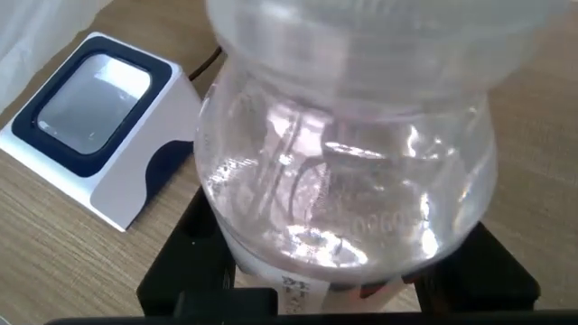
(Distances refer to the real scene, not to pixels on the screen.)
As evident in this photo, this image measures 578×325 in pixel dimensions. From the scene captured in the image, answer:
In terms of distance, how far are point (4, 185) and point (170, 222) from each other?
156 millimetres

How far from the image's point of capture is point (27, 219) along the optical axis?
0.221 metres

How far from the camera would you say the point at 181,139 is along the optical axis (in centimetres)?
21.2

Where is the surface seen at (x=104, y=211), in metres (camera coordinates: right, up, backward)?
(-0.112, -0.030, -0.178)

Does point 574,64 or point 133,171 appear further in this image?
point 574,64

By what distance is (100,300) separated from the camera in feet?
0.618

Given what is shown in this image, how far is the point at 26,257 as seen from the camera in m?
0.207

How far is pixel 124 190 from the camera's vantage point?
0.609 ft

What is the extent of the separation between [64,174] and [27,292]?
9.5 cm

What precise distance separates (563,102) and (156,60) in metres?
0.300

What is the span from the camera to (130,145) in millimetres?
176

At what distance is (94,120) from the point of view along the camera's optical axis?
0.181 metres

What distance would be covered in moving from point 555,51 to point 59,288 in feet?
1.382

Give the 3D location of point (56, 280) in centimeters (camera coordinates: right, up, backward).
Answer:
(-15.7, -8.0, -19.8)

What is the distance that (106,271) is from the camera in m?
0.197

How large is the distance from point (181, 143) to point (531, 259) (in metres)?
0.241

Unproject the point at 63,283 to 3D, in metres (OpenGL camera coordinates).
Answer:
(-0.151, -0.081, -0.196)

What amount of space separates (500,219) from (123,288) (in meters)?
0.251

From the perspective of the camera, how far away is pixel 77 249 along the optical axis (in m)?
0.206

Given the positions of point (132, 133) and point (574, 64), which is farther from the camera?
point (574, 64)
